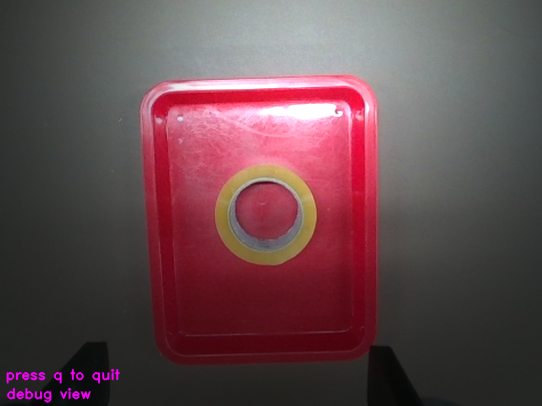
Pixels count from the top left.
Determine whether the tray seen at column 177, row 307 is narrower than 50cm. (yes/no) yes
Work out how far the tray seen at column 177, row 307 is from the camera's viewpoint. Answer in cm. 54.6
